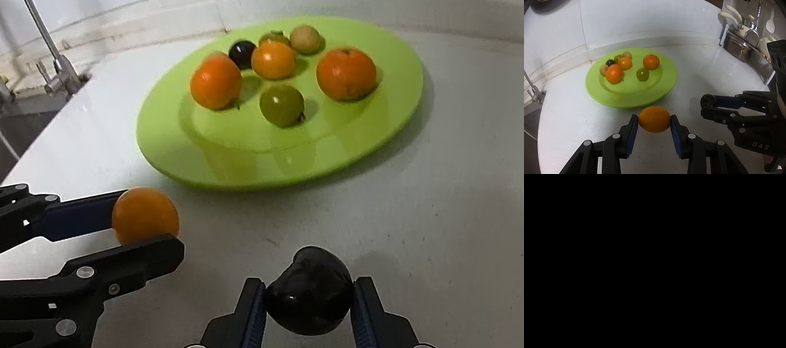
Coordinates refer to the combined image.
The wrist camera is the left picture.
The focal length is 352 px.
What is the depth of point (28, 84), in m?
0.465
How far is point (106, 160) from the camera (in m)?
0.252
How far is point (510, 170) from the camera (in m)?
0.186
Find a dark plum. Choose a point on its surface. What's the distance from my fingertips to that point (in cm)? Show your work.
Where the fingertips would meet: at (310, 289), depth ≈ 12.9 cm
Dark plum: at (310, 297), depth ≈ 10.7 cm
Forward = object depth - fingertip depth = 10.7 - 12.9 = -2.2 cm
Right of the fingertips ≈ 0.0 cm
Down from the fingertips ≈ -0.4 cm
Straight-line distance = sqrt(forward^2 + right^2 + down^2) = sqrt((-2.2)^2 + 0.0^2 + (-0.4)^2) = 2.2 cm
